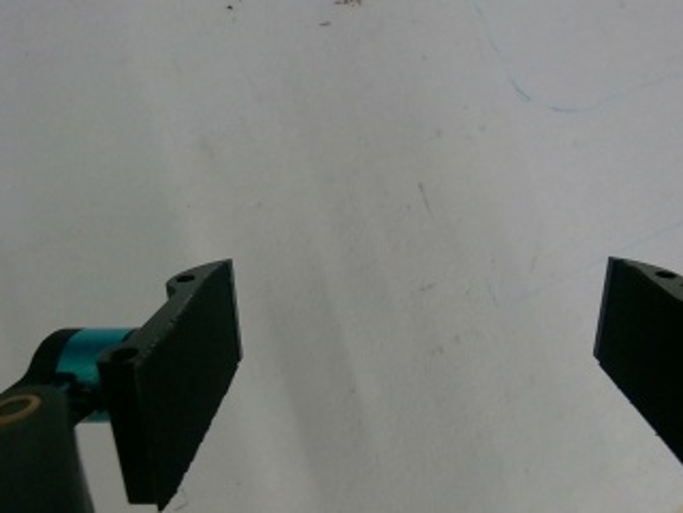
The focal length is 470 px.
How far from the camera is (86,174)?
187mm

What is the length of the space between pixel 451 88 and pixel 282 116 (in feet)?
0.263

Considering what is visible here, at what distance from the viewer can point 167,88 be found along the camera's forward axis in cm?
19.5

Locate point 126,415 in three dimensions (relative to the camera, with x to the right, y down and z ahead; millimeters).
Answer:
(-29, 21, 64)

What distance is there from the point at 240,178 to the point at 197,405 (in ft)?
0.425

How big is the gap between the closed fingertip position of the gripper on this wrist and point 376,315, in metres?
0.089

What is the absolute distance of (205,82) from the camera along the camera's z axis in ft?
0.647

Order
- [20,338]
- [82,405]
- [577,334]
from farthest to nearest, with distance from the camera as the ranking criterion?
[577,334] > [20,338] > [82,405]

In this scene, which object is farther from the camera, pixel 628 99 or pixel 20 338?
pixel 628 99

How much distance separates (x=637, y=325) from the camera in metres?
0.085

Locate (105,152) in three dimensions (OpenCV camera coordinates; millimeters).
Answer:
(-93, -41, 189)

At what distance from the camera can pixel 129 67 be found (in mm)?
193

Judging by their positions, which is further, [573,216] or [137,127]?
[573,216]

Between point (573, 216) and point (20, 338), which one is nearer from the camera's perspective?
point (20, 338)

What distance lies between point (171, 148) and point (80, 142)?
3.4 cm

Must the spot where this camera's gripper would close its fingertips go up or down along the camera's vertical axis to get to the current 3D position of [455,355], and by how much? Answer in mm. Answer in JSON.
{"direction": "down", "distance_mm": 37}

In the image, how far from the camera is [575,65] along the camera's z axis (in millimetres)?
227

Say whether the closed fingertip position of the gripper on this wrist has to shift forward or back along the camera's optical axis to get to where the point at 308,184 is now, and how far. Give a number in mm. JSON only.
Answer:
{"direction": "forward", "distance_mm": 88}

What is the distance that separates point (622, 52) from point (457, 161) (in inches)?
4.48

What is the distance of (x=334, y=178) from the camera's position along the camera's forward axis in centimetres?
20.2

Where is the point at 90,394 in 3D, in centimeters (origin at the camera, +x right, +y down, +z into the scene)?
(-3.8, 2.1, 7.3)

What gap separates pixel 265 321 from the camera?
0.191 metres

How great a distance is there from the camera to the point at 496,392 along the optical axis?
0.202 meters

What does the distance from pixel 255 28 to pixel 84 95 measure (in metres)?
0.075

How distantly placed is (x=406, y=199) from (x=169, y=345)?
5.89 inches

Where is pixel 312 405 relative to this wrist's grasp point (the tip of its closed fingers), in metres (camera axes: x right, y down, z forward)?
(-0.027, 0.054, 0.079)

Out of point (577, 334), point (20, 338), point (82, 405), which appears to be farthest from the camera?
point (577, 334)
